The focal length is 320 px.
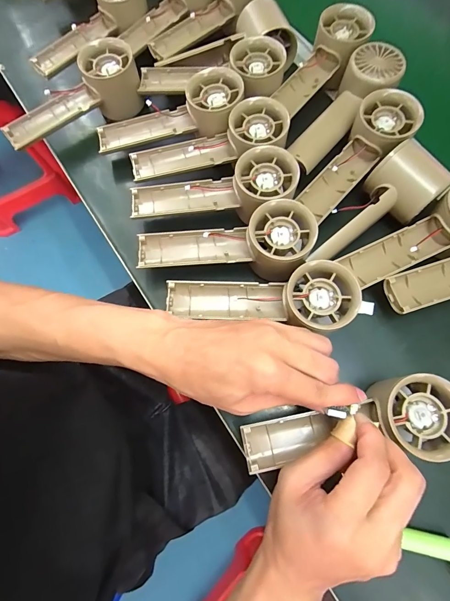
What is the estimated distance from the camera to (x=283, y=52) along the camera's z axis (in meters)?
0.320

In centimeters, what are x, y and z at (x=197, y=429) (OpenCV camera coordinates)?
(-4.0, 19.0, 47.2)

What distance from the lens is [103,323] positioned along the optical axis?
24.6 centimetres

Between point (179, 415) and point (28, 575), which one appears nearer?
point (28, 575)

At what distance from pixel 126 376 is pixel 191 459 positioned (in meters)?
0.145

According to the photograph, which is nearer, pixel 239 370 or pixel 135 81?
pixel 239 370

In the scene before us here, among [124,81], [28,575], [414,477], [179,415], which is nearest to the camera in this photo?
[414,477]

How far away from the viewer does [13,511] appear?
24.5cm

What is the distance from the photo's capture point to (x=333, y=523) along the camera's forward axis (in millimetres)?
177

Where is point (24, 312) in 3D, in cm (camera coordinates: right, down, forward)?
(-15.8, 1.0, 25.4)

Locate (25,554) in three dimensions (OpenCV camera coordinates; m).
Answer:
(-0.150, 0.190, 0.240)

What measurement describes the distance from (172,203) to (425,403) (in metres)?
0.275

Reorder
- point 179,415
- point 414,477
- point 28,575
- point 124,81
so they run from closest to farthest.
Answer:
point 414,477
point 28,575
point 124,81
point 179,415

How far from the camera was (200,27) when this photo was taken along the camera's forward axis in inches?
15.14

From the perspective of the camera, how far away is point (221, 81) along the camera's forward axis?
1.061 ft

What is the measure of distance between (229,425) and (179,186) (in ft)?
0.749

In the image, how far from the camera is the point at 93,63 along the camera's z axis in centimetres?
34.1

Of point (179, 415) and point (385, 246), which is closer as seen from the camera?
point (385, 246)

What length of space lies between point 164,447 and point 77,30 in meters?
0.527

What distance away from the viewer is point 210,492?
0.430m

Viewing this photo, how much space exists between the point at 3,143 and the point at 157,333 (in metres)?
1.505

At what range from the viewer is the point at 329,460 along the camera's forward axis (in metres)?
0.211

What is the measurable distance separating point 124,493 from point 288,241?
0.319 metres
